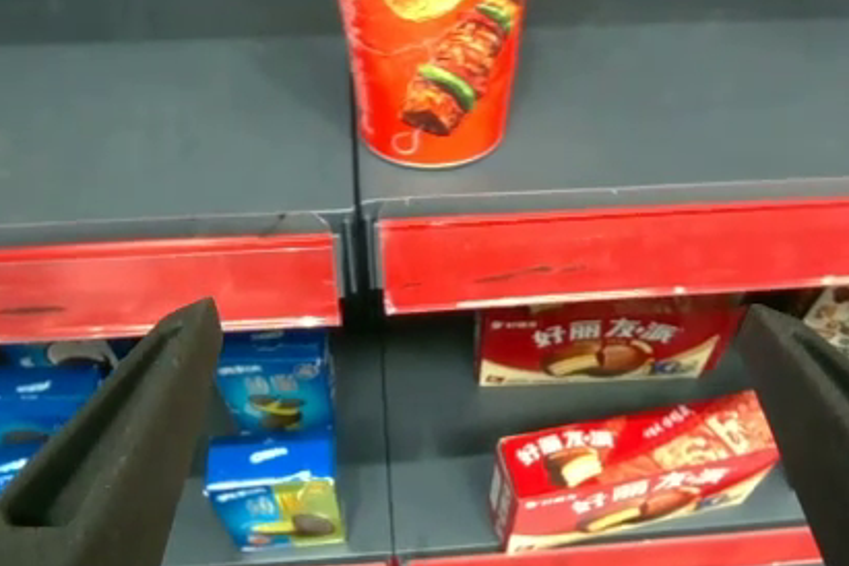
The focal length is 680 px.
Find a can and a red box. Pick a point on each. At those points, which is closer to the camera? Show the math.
Can: at (432, 23), depth ≈ 24.0 cm
Red box: at (598, 478), depth ≈ 54.5 cm
Compare the depths: 24.0 < 54.5
Closer: can
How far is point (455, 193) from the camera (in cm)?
28.0
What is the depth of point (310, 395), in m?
0.602
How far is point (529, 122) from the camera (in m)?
0.309
